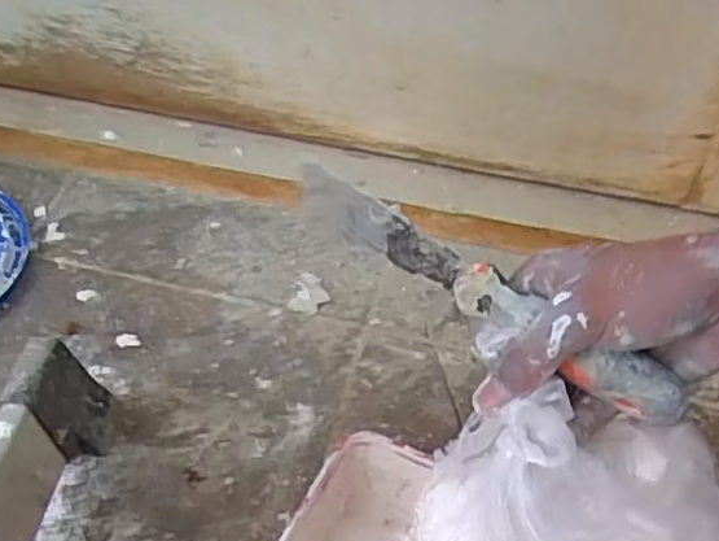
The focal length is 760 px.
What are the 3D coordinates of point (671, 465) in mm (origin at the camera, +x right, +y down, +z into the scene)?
(134, 85, 336)

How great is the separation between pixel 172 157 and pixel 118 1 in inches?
5.23

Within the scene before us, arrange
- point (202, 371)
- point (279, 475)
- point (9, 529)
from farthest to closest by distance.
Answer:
1. point (202, 371)
2. point (279, 475)
3. point (9, 529)

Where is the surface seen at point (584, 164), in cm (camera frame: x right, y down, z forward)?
(18.4, -8.6, 65.6)

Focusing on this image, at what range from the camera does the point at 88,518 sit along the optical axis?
0.456 m

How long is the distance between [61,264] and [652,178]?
1.613ft

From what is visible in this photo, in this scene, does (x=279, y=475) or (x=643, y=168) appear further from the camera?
(x=643, y=168)

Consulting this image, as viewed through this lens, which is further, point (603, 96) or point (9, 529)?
point (603, 96)

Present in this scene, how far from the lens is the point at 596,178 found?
2.172 feet

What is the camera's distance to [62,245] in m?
0.628

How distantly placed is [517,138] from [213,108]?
10.52 inches

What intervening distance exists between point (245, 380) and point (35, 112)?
0.358m

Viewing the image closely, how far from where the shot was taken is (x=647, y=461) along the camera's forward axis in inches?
13.51

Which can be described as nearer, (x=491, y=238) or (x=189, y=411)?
(x=189, y=411)

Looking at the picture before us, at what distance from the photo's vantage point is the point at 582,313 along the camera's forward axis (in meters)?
0.326

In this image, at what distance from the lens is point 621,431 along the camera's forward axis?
36.3 centimetres

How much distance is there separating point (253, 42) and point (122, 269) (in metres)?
0.217

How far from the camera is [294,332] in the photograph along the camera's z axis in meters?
0.582

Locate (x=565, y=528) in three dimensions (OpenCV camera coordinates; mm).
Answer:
(83, 105, 310)

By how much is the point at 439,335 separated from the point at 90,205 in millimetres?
328

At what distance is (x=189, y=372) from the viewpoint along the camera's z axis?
0.545 metres

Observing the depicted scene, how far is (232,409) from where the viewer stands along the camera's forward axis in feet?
1.722

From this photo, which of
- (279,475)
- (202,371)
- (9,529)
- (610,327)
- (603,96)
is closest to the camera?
(610,327)
